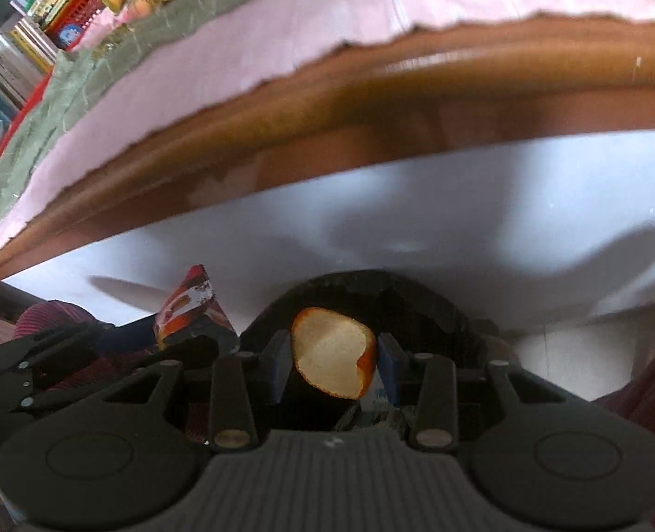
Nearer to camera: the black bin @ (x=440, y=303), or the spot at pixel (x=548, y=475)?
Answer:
the spot at pixel (x=548, y=475)
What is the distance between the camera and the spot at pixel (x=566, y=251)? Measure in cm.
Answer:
Around 28.8 centimeters.
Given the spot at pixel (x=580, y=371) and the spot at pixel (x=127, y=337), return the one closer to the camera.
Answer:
Going with the spot at pixel (x=127, y=337).
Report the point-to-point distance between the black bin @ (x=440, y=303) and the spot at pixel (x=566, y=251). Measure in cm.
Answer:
That's roughly 14.6 centimeters.
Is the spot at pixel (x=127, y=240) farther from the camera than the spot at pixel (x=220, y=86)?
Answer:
Yes
